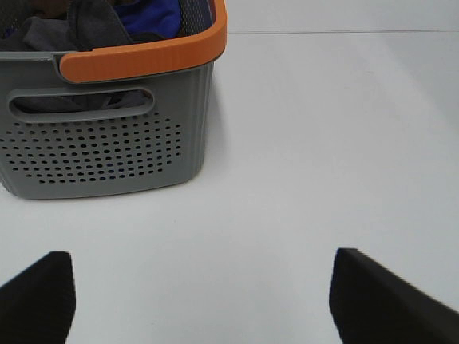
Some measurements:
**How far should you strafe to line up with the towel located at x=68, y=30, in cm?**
Probably 15.2 cm to the left.

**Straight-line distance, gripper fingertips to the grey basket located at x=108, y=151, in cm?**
Roughly 29.5 cm.

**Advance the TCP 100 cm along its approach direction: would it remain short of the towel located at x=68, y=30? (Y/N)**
N.

